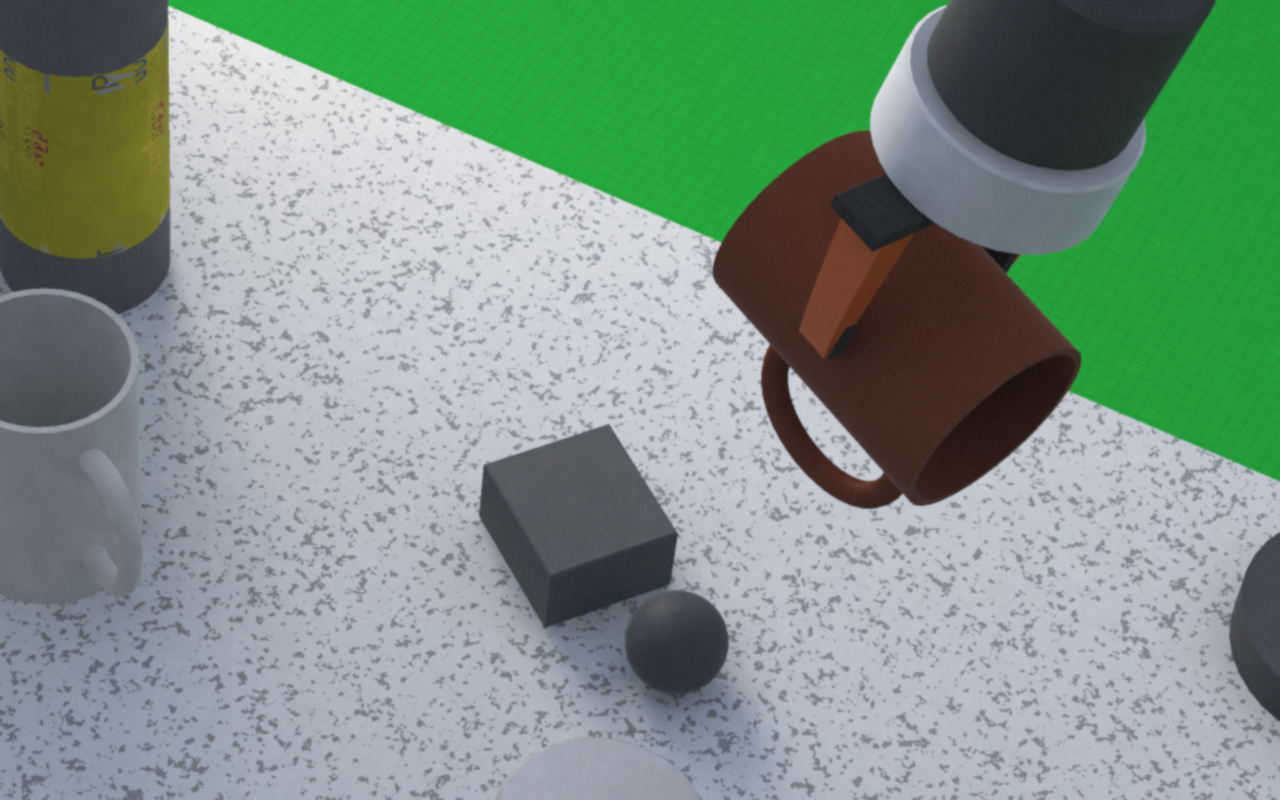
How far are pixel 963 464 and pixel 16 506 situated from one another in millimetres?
412

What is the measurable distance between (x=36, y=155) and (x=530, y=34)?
1.14 m

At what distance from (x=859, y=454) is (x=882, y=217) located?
0.45 metres

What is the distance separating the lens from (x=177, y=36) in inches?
69.34

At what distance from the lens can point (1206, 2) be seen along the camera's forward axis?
1.15m

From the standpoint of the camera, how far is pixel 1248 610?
156.3 centimetres

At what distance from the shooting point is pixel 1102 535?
1613 mm

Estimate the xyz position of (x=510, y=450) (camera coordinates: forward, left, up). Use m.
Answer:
(1.615, 0.056, -0.022)

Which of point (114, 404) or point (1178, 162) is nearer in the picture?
point (114, 404)

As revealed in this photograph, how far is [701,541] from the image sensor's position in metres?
1.59

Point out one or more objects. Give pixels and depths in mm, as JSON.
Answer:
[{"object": "mug", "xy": [898, 344], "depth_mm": 1240}]

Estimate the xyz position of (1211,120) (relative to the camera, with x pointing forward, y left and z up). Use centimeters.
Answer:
(268.8, -41.2, 20.2)

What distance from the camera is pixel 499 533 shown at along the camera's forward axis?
5.150 feet

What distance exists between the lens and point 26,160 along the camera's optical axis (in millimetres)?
1572

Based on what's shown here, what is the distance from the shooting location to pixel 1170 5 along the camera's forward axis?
1.14 metres

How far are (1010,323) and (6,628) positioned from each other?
494 millimetres

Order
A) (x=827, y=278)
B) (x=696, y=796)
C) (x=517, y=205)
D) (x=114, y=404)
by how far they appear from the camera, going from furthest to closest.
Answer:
(x=517, y=205), (x=114, y=404), (x=696, y=796), (x=827, y=278)

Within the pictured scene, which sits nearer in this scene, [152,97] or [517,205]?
[152,97]
